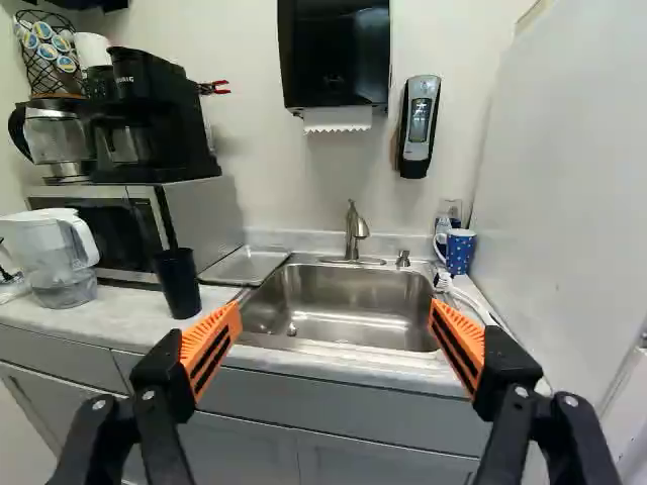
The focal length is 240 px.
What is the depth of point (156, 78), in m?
0.629
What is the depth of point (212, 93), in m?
0.815
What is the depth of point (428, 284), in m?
0.791
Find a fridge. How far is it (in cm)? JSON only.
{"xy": [566, 202], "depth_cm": 41.2}
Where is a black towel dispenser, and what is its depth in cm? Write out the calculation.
Position in the image: (333, 51)
Edge pixels: (279, 54), (389, 54)
Size in the image = 389 - 279 = 110 px
Physical size ≈ 29.0 cm
Distance = focal length · physical size / size in the image = 240 · 29.0 / 110 = 63.3 cm
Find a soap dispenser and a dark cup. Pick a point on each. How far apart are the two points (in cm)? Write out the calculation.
Soap dispenser: at (418, 126), depth ≈ 75.6 cm
Dark cup: at (178, 284), depth ≈ 58.3 cm
Offset across the image ≈ 79.6 cm
Depth offset = 75.6 - 58.3 = 17.3 cm
Total distance = √(offset across the image² + depth offset²) = √(79.6² + 17.3²) = 81.5 cm
